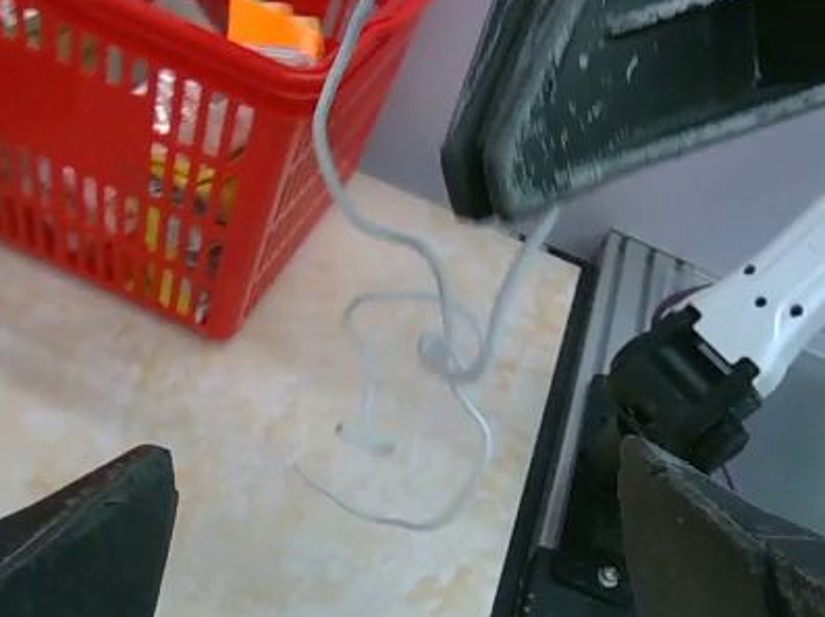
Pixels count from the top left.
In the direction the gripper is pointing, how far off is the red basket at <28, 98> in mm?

333

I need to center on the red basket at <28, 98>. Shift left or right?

left

